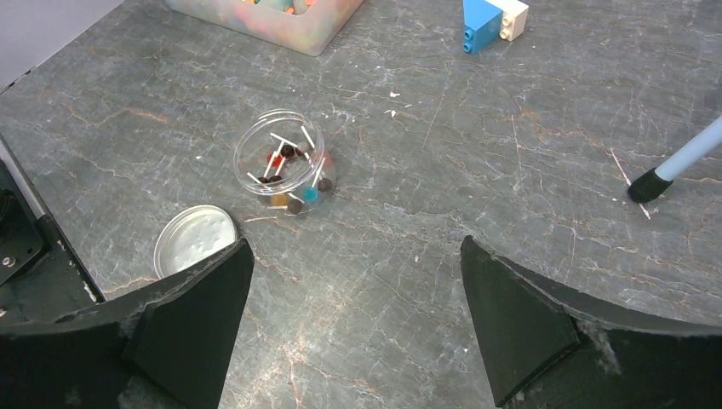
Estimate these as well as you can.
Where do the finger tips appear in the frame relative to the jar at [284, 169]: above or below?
Below
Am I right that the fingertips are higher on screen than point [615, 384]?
Yes
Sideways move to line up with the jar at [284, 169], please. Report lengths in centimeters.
Left: 7 centimeters
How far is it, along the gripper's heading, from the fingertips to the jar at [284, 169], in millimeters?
185 millimeters
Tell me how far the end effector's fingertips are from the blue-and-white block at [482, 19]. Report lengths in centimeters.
33 centimeters
